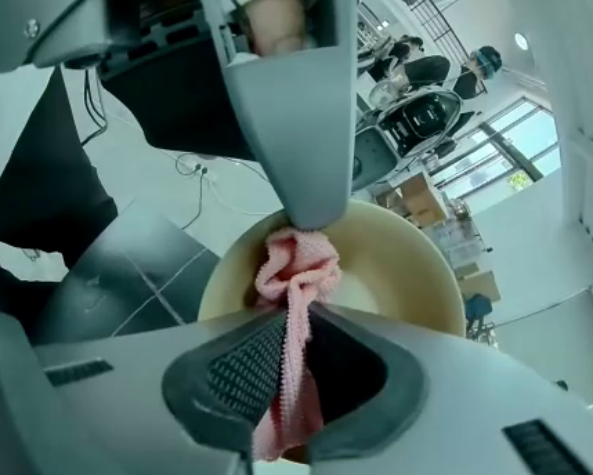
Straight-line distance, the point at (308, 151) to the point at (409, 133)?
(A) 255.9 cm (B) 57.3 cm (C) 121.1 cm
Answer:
C
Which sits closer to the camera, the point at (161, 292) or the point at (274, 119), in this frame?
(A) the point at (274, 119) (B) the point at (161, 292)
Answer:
A
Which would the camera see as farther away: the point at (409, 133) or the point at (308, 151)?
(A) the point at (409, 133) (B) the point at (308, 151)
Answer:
A
